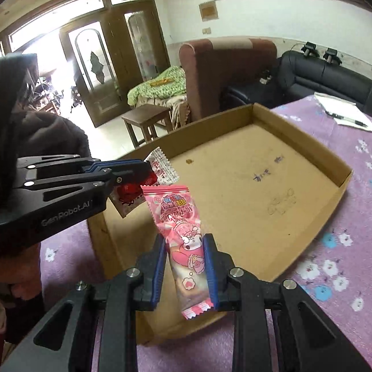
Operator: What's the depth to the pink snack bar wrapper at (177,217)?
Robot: Estimated at 12.2cm.
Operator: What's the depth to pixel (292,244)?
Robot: Estimated at 14.7cm.
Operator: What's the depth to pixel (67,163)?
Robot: Estimated at 12.8cm.
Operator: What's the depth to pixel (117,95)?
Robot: Estimated at 252.1cm.
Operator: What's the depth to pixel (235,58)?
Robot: Estimated at 102.7cm.
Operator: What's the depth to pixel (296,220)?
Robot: Estimated at 16.4cm.
